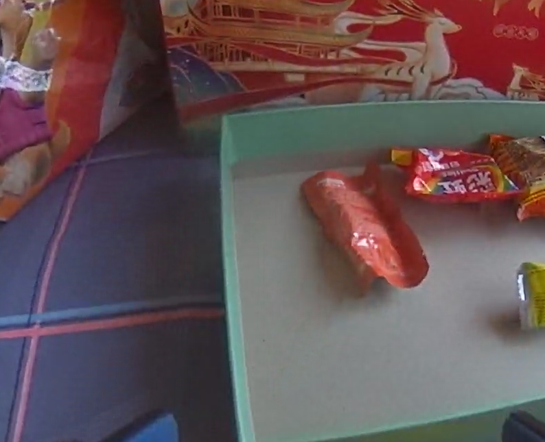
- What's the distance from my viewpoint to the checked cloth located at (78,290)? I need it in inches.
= 12.7
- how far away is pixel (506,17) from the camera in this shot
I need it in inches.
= 12.8
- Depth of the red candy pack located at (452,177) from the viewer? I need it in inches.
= 13.3
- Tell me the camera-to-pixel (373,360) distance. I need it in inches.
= 10.6
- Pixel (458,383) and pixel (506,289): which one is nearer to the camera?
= pixel (458,383)
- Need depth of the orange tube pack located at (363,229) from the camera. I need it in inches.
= 12.4
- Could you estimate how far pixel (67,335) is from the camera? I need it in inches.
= 11.7
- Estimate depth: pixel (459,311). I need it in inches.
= 11.3
